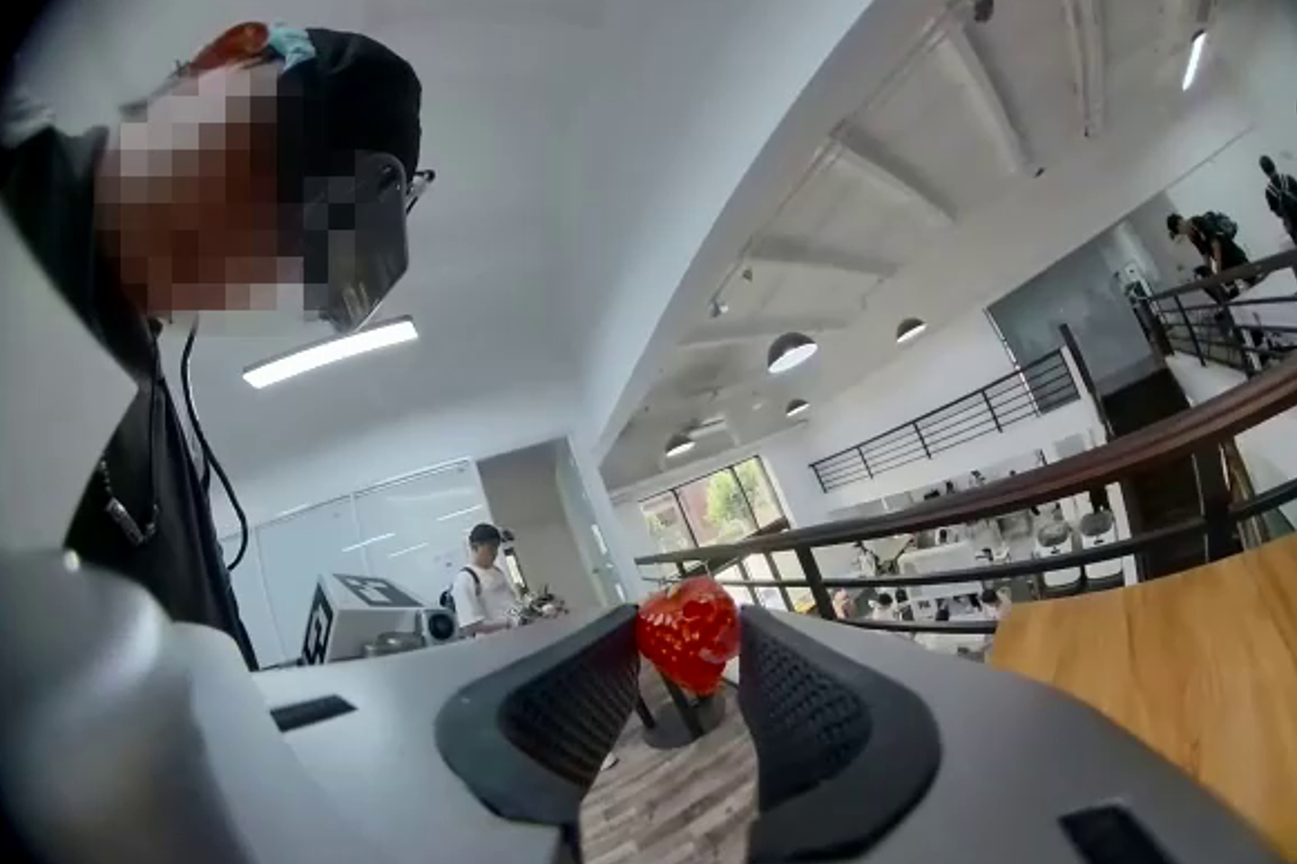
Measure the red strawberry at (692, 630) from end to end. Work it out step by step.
Actual size ~ 3.1 cm
Edges: (644, 602), (733, 655)
Apparent size = sqrt((733 - 644)**2 + (655 - 602)**2) = 104 px
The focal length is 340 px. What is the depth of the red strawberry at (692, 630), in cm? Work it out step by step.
Distance = focal length * actual size / apparent size = 340 * 3.1 / 104 = 10.1 cm
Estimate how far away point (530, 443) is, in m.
2.095
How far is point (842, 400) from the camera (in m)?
4.574
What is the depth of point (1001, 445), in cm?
293.5
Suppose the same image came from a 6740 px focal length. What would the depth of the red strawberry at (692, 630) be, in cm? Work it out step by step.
Distance = focal length * actual size / apparent size = 6740 * 3.1 / 104 = 200.9 cm
